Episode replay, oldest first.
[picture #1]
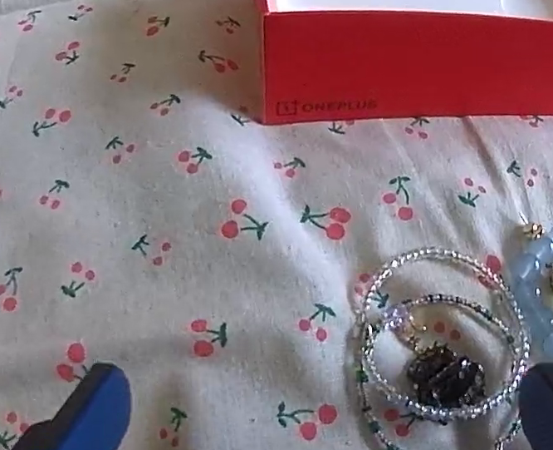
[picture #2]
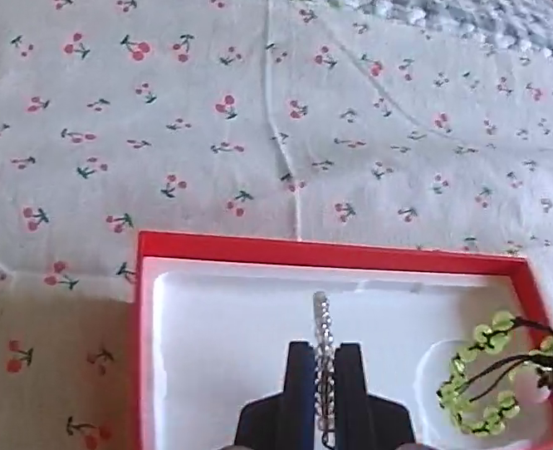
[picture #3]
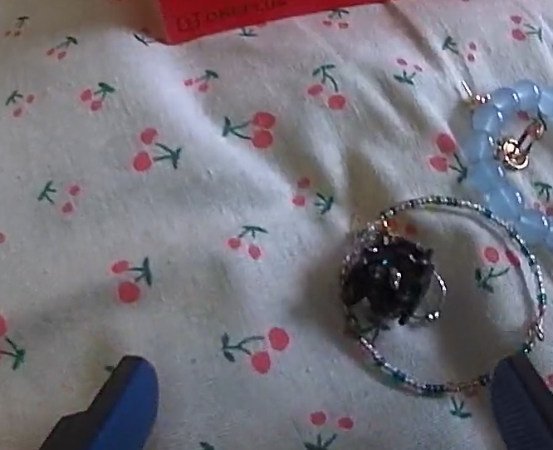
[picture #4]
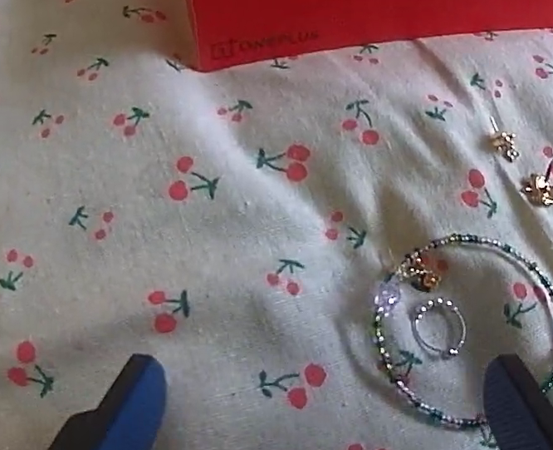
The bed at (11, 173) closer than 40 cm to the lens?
yes
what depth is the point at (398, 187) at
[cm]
16.4
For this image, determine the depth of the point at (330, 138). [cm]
16.9
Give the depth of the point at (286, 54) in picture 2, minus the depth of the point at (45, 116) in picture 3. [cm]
15.1
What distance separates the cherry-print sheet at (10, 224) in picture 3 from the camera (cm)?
14.9
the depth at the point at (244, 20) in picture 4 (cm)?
16.8
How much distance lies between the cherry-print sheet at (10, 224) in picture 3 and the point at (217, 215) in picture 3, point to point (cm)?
6.9
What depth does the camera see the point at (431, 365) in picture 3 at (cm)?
13.4
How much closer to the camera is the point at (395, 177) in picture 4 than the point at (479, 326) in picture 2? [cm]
5.0
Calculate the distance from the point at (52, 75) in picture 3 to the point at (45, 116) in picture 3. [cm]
1.8
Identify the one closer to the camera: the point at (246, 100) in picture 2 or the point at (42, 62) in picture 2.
point at (42, 62) in picture 2
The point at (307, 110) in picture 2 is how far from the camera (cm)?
31.6
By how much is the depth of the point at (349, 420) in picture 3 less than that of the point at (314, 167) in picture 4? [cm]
4.0
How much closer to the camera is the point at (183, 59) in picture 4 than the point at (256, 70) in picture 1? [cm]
3.2
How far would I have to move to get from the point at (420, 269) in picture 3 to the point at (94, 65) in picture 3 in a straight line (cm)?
12.8
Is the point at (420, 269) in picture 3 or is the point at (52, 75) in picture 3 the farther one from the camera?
point at (52, 75) in picture 3
